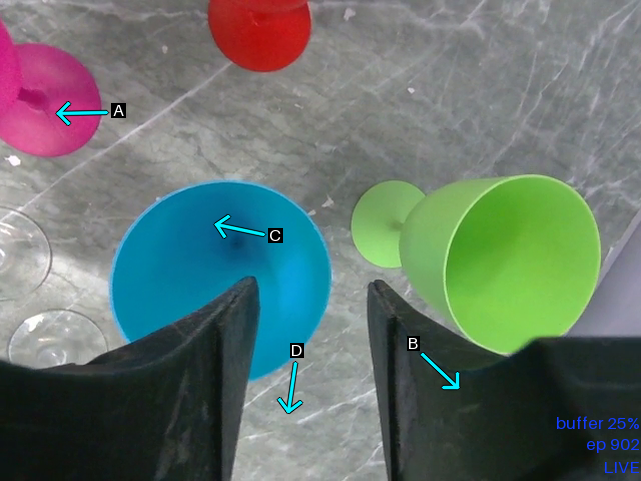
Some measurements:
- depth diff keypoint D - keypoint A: 7.5 cm.
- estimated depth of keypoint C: 23.6 cm.
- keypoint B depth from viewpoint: 5.3 cm.
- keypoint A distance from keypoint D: 29.3 cm.
